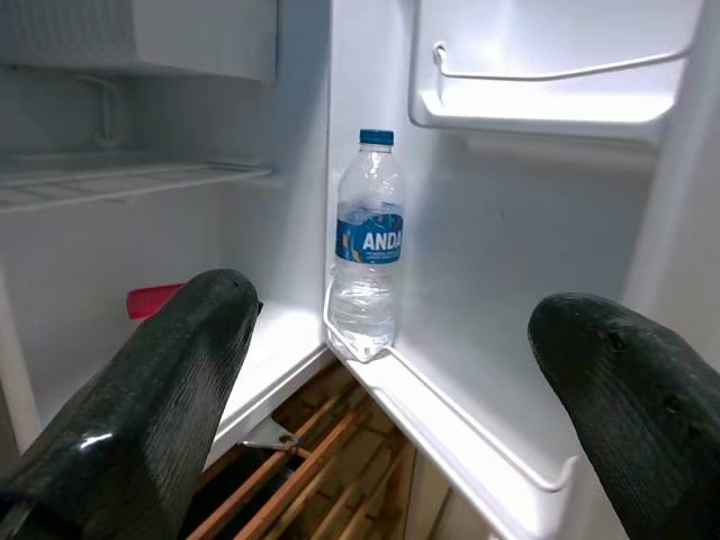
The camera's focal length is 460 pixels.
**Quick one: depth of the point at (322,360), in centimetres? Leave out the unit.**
49.7

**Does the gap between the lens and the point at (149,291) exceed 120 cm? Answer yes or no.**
no

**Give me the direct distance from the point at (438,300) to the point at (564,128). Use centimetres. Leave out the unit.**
21.5

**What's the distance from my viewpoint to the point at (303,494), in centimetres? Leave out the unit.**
40.4

